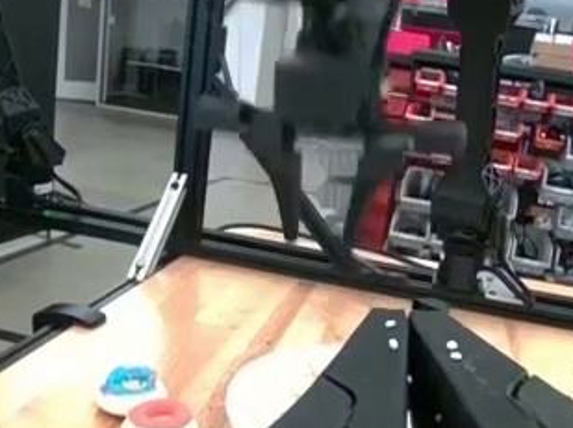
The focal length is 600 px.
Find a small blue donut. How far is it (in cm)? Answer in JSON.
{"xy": [130, 380], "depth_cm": 44.6}
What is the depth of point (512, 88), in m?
2.160
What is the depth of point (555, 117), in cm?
212.3
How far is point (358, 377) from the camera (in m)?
0.074
